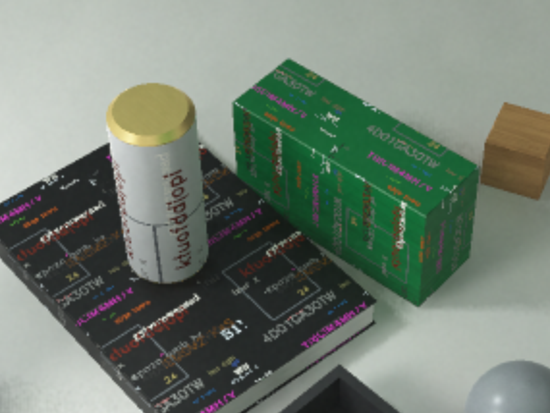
1. Which one's further back, point (379, 246) or point (367, 29)?
point (367, 29)
2. Depth to the block near (522, 151), please.
0.990m
3. Let me know the depth of point (116, 302).
0.936m
4. Quick one: depth of the book near (193, 323)?
0.922m
5. Which is the more distant of point (377, 136) and point (516, 97)?
point (516, 97)
6. How far from the camera would you say point (400, 112) is?
1.081m
7. For this image, determine the depth of point (91, 159).
1.023m
